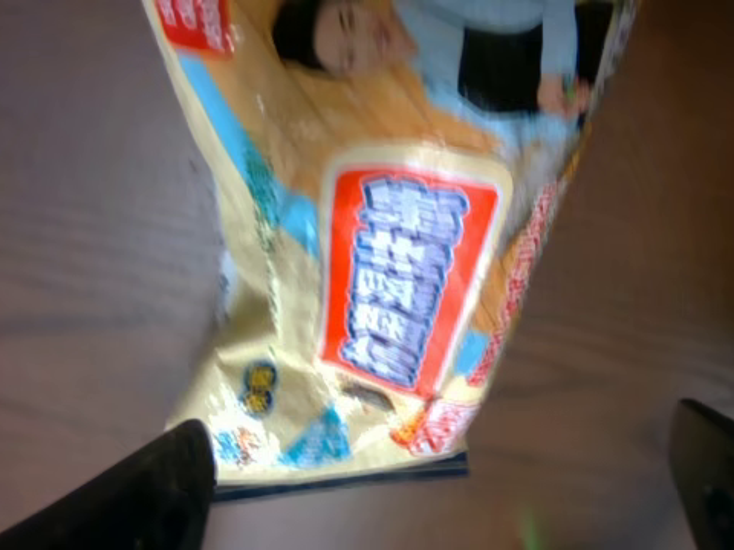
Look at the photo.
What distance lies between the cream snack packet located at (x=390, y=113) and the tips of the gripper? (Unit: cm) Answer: 7.6
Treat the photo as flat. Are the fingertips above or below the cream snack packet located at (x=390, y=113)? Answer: below
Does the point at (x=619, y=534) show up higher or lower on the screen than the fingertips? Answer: lower
